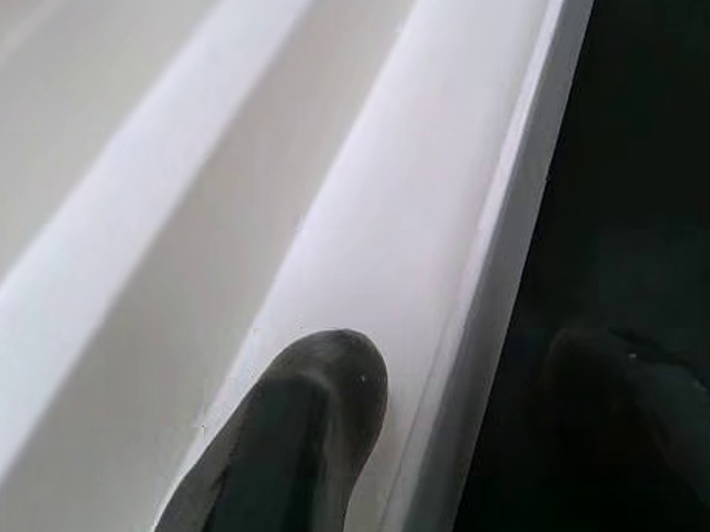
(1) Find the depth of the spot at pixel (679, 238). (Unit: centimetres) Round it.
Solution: 12 cm, roughly.
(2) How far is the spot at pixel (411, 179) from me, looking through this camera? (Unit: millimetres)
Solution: Around 157 mm.
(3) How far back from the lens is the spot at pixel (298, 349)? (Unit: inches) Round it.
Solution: Looks like 3 in.
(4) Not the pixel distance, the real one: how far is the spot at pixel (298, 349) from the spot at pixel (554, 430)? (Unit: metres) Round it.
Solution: About 0.04 m.
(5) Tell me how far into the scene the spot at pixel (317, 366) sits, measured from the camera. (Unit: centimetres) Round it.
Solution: Roughly 8 cm from the viewpoint.
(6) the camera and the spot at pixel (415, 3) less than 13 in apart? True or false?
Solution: True.
